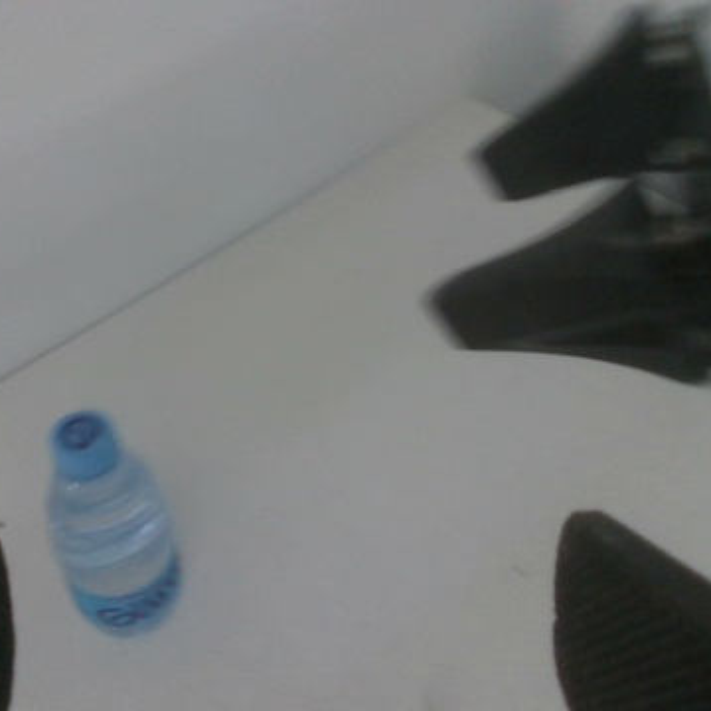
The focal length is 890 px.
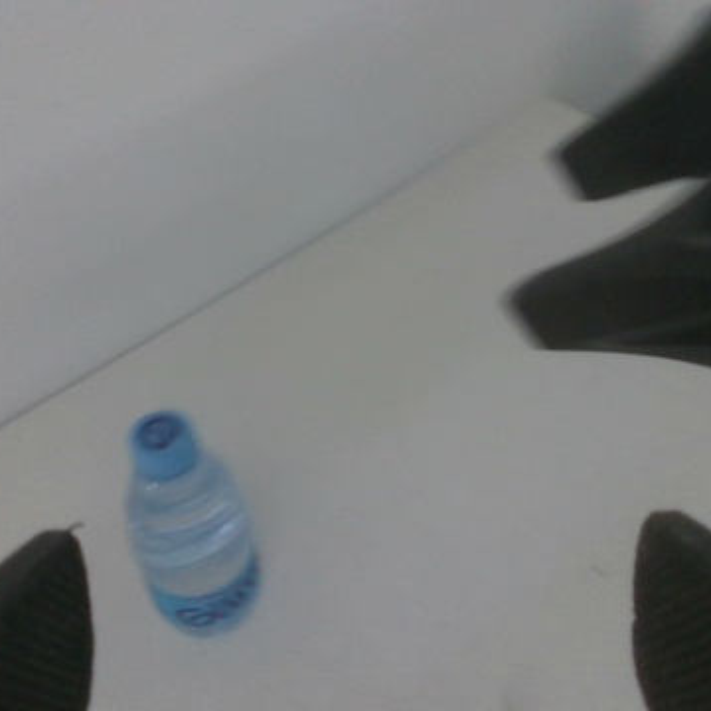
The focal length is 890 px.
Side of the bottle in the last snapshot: left.
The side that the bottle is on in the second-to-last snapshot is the left.
